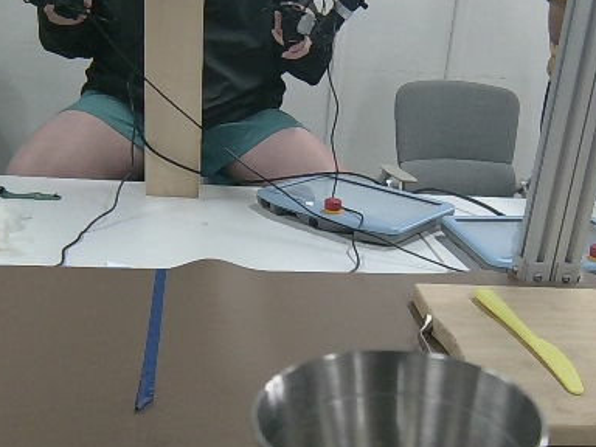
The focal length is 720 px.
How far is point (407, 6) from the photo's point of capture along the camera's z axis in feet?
8.397

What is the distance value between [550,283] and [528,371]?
232 mm

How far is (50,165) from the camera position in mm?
1404

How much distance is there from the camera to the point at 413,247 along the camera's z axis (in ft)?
3.753

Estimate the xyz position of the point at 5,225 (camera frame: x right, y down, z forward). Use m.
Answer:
(-0.422, 0.004, 1.066)

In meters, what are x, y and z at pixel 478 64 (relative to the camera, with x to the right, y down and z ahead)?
(0.665, -0.583, 2.669)

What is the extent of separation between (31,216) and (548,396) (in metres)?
0.898

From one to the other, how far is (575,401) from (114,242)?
74.9cm

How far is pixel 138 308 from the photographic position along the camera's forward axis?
63.0 cm

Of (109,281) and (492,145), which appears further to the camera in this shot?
(492,145)

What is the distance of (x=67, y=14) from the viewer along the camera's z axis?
1.334 meters

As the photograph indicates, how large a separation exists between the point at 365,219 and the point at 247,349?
2.047 feet

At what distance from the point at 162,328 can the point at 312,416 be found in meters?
0.475

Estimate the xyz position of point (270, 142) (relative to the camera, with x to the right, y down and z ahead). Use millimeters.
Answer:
(-57, -173, 1563)

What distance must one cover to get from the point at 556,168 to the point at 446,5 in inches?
79.72

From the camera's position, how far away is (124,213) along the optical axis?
3.964ft

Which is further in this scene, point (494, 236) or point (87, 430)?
point (494, 236)

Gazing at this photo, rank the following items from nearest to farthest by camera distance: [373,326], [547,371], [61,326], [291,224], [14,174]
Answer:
[547,371] < [61,326] < [373,326] < [291,224] < [14,174]

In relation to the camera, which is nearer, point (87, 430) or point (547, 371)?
point (87, 430)

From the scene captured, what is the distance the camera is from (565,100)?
0.682m

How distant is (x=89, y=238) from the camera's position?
1085 millimetres

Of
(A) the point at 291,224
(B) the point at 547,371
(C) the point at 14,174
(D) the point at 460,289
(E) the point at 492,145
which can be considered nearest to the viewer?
(B) the point at 547,371

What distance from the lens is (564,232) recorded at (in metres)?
0.724
